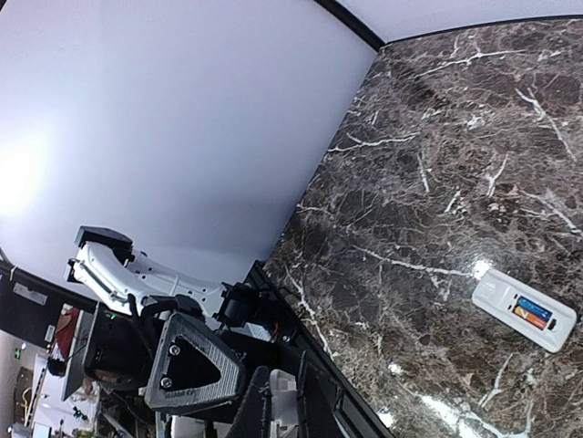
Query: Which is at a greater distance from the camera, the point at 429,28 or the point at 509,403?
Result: The point at 429,28.
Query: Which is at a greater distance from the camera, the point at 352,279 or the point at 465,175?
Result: The point at 352,279.
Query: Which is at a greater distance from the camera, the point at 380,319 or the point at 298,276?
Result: The point at 298,276.
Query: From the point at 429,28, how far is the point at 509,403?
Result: 762 mm.
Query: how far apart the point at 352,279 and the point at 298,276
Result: 164 mm.
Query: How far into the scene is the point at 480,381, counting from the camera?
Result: 277 mm.
